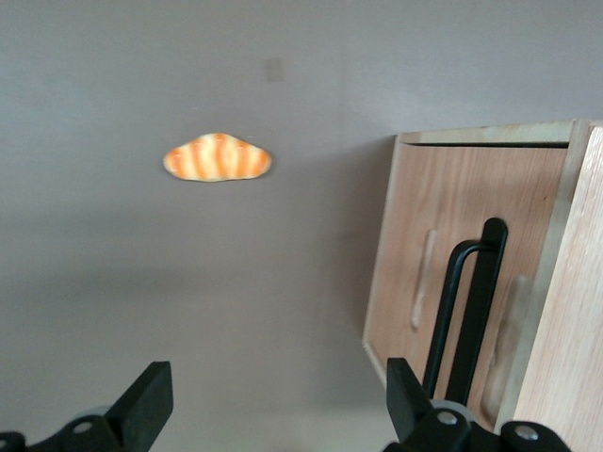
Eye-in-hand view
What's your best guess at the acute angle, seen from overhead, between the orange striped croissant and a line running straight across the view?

roughly 0 deg

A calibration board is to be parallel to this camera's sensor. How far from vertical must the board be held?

roughly 76 deg

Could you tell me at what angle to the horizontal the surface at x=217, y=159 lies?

roughly 8 deg

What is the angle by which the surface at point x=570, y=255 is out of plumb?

roughly 89 deg

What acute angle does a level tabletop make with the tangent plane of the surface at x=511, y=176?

roughly 90 deg

